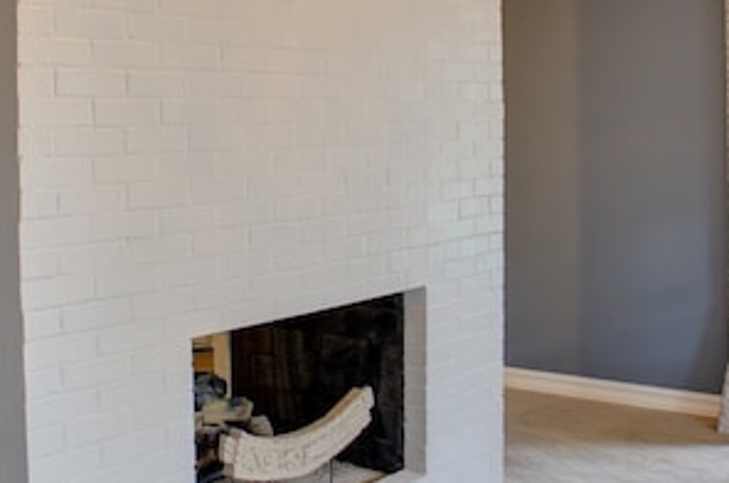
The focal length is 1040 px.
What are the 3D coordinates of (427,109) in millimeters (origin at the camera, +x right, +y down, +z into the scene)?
(196, -418, 3272)

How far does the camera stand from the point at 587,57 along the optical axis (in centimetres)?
520

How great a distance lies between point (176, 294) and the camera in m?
2.50

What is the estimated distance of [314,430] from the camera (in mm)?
3126

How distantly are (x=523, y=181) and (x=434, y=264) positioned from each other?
87.3 inches

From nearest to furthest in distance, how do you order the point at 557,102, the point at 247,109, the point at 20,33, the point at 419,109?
the point at 20,33, the point at 247,109, the point at 419,109, the point at 557,102

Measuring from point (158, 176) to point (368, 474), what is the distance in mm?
1440

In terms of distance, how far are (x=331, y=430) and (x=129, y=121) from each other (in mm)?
1255

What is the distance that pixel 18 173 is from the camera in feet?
7.03

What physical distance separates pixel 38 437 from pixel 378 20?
153 cm

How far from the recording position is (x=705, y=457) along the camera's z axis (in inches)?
176

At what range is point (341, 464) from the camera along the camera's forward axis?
11.6 feet

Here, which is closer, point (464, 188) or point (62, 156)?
point (62, 156)

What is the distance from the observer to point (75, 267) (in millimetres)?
2265

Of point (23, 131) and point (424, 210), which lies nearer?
point (23, 131)

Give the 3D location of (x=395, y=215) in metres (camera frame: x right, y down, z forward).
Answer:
(0.09, -0.08, 3.18)

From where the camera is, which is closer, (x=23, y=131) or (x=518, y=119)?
(x=23, y=131)

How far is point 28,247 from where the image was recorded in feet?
7.12

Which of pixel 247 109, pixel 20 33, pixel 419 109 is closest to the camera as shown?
pixel 20 33

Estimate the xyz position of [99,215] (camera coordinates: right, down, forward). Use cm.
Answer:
(-60, -6, 230)

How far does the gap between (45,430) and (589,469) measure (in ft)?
8.71

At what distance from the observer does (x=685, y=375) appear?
510 centimetres

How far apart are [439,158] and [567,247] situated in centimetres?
218
